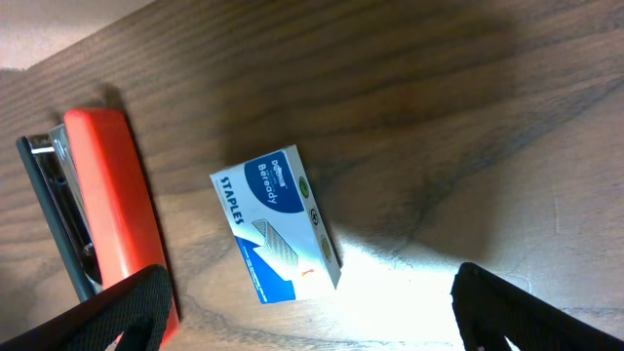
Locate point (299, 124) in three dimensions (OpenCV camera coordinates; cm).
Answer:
(-0.3, -1.8, 11.2)

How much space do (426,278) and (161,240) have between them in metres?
0.110

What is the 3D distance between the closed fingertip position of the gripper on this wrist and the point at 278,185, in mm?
33

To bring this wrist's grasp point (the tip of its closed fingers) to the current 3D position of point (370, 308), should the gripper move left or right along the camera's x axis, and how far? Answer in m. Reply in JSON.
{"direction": "right", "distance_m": 0.024}

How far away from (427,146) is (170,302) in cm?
9.5

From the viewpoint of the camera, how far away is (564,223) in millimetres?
98

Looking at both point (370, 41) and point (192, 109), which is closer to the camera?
point (370, 41)

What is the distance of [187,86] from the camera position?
119mm

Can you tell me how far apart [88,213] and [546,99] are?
159 millimetres

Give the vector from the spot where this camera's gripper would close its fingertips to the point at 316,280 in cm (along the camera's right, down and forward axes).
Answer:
(0.3, 0.1, 1.1)

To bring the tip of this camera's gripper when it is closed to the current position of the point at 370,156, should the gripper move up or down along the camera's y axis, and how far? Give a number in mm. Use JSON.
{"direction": "up", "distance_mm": 41}

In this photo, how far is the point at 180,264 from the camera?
139mm

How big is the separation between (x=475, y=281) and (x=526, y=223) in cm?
3.3

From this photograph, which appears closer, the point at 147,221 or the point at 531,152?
the point at 531,152

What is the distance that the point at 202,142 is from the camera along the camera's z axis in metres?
0.123

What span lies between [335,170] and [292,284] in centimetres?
4.2

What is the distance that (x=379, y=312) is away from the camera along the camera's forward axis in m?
0.120

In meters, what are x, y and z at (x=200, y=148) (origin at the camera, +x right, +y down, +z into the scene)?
(-0.042, -0.010, 0.123)

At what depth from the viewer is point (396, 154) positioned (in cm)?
10.6

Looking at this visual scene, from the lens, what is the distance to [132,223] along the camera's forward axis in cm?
12.2

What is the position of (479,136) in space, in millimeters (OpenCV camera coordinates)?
(53, -12, 99)

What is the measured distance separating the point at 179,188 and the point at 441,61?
0.352 ft

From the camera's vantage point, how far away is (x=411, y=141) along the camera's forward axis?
0.104 meters

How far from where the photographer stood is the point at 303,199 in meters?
0.103
